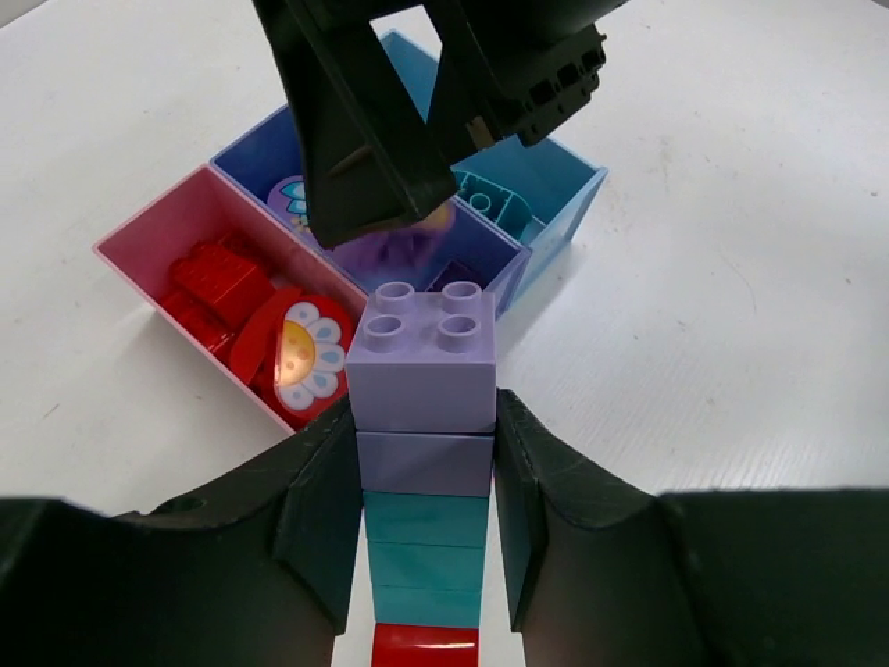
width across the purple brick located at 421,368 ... 31 millimetres.
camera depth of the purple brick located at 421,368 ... 114 millimetres.
